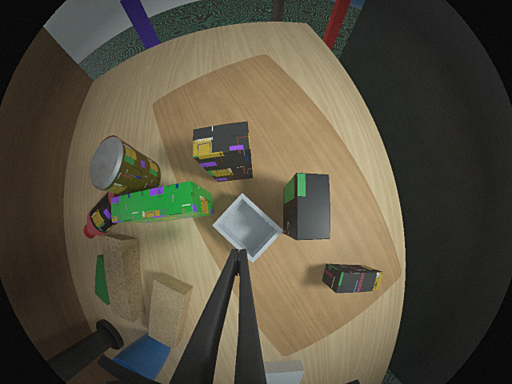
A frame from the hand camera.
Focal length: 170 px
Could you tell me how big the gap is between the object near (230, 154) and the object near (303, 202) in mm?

50 millimetres

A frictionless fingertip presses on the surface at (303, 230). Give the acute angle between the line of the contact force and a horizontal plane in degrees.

90°

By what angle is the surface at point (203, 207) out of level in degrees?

90°

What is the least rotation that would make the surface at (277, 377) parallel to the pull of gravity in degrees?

89°

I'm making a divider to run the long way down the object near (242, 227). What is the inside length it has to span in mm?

60 millimetres

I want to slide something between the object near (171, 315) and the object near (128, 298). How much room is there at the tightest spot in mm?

29 millimetres

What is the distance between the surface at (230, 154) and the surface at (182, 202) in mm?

72 millimetres

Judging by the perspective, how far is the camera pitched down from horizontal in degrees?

81°

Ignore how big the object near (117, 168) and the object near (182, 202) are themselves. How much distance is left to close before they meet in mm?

9 millimetres

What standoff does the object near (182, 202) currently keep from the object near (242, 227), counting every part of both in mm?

16 millimetres

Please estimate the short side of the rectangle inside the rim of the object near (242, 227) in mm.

47 millimetres

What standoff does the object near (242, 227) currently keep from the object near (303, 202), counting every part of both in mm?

7 millimetres

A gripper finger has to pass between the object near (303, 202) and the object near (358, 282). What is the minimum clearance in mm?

62 millimetres

